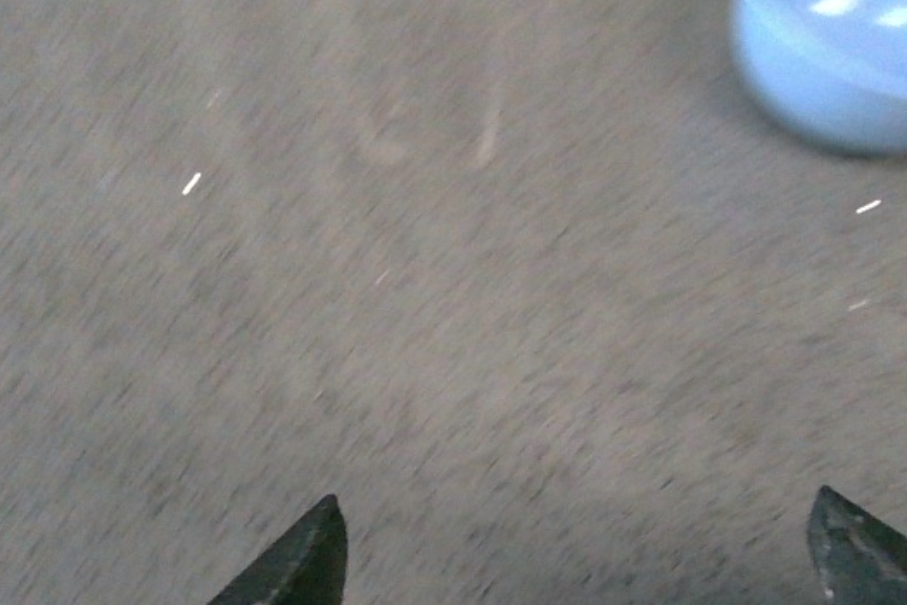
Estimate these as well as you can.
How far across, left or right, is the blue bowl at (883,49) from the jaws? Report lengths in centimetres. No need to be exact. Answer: Close to 18 centimetres right.
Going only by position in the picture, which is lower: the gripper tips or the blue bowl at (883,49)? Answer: In the picture, the gripper tips appear lower than the blue bowl at (883,49).
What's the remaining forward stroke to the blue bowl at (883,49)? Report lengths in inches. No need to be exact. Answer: 12 inches along the approach axis.
